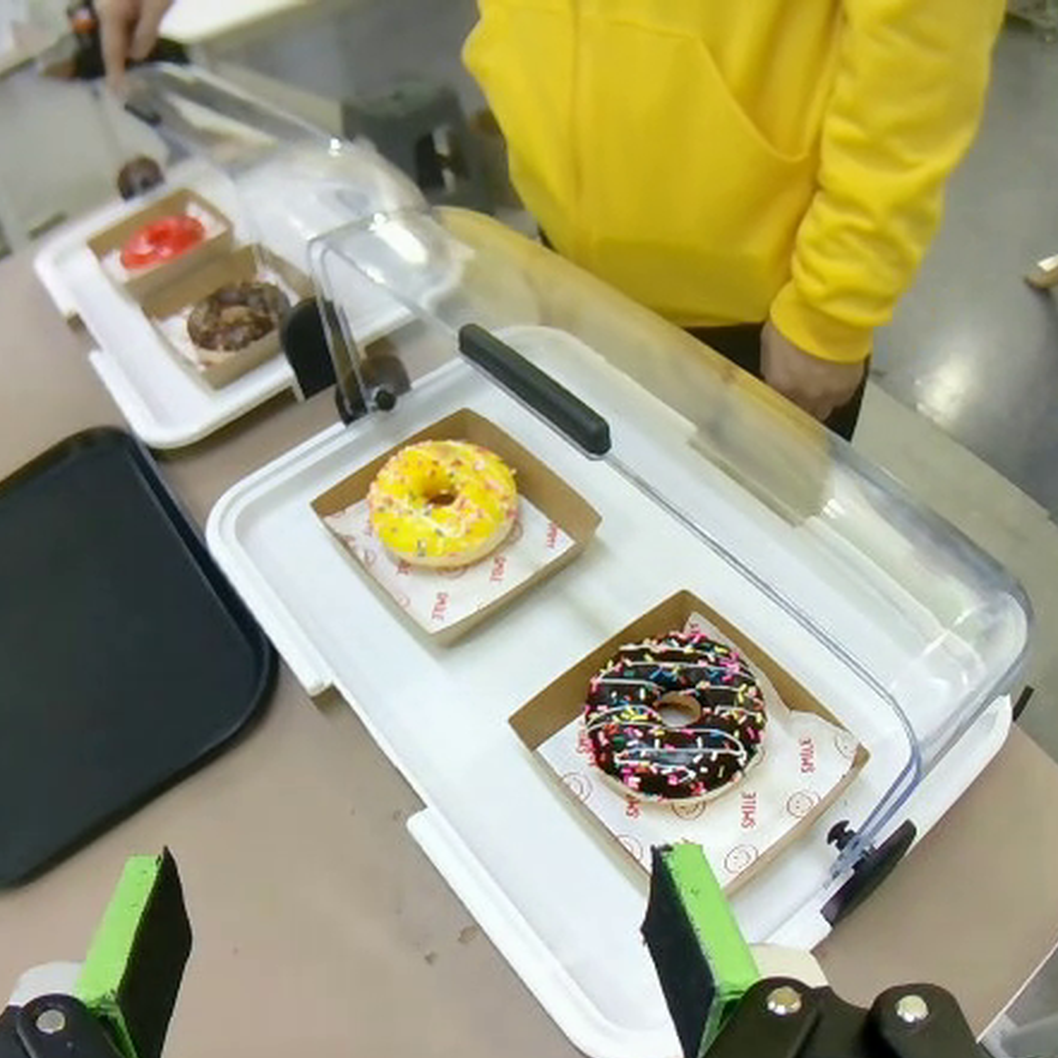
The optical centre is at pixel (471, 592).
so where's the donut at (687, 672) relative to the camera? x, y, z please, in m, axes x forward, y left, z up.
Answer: (0.432, -0.110, -0.041)
